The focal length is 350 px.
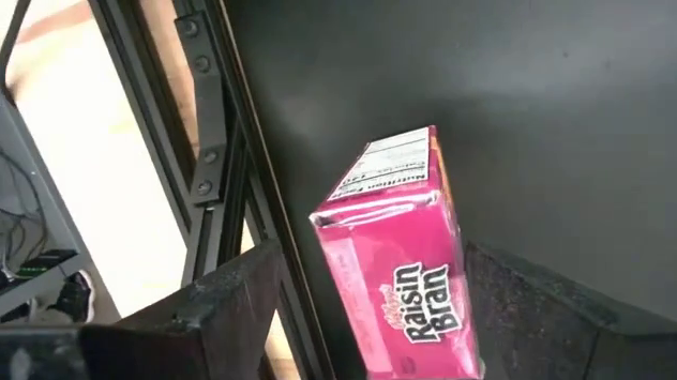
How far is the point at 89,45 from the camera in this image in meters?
0.23

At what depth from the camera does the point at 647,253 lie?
0.21 metres

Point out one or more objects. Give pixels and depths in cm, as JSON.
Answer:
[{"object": "pink Raisin Bran cereal box", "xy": [409, 266], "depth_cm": 11.1}]

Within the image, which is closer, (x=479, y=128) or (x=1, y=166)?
(x=479, y=128)

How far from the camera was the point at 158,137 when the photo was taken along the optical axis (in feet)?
0.73

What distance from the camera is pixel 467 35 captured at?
7.57 inches

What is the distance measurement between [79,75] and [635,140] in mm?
356

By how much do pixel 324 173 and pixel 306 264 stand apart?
76mm

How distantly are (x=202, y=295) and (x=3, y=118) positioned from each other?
32.3 centimetres

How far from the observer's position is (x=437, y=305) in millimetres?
113

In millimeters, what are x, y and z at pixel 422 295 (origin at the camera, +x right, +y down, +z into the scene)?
(28, 35, 113)

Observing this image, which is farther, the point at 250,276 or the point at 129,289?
the point at 129,289

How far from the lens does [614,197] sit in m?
0.21

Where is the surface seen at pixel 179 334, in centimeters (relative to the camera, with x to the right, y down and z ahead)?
(-2.3, 2.1, 5.1)

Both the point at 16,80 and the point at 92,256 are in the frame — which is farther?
the point at 92,256

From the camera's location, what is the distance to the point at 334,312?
0.913ft

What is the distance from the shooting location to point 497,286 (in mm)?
85

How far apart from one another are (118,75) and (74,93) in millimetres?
63
